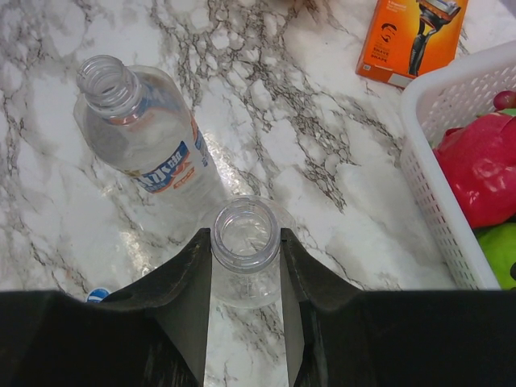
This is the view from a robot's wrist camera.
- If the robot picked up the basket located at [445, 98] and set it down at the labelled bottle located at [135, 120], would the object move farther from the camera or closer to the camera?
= closer
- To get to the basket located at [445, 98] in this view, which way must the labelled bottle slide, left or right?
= right
